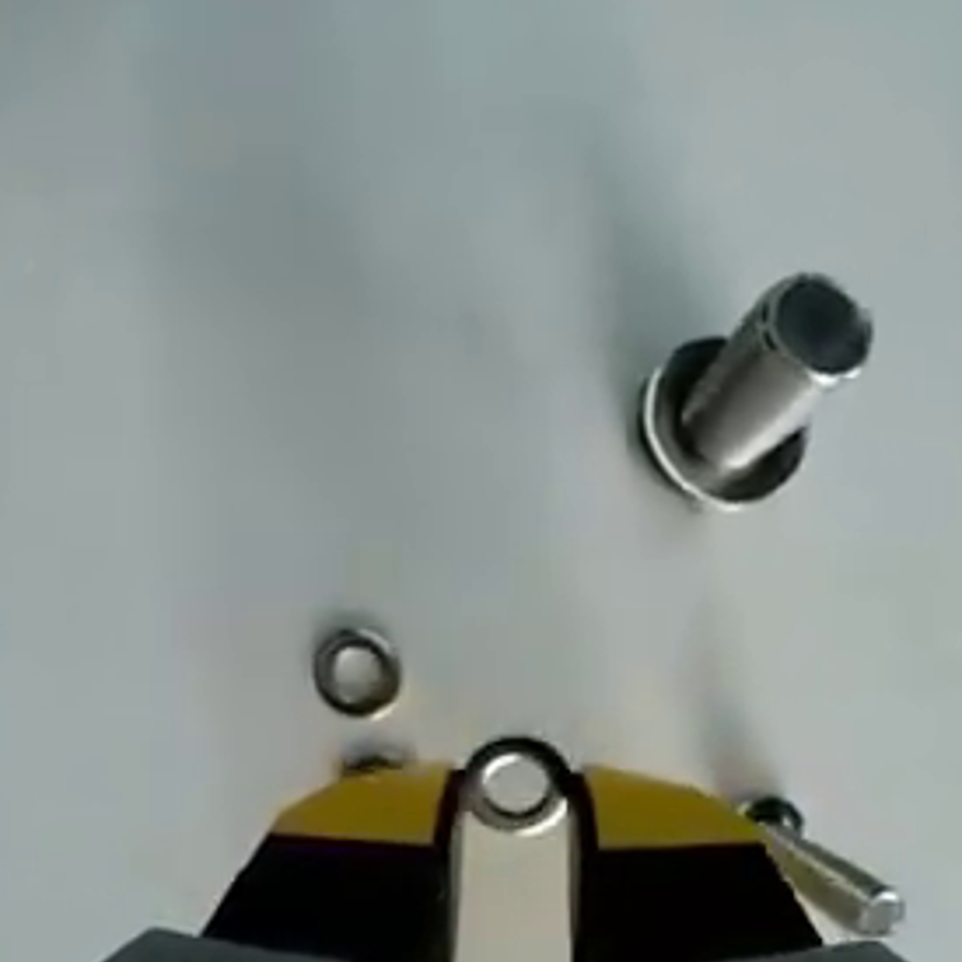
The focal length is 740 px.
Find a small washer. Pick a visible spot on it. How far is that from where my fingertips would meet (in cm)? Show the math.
Where the fingertips would meet: at (505, 792), depth ~ 12.5 cm
Small washer: at (355, 662), depth ~ 15.5 cm
Ahead = object depth - fingertip depth = 15.5 - 12.5 = 3.0 cm
Right of the fingertips ~ -3.2 cm
Down from the fingertips ~ -1.6 cm
Straight-line distance = sqrt(ahead**2 + right**2 + down**2) = sqrt(3.0**2 + (-3.2)**2 + (-1.6)**2) = 4.7 cm
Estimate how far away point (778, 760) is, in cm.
14.8
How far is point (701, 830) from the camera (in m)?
0.08
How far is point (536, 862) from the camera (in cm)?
14.3
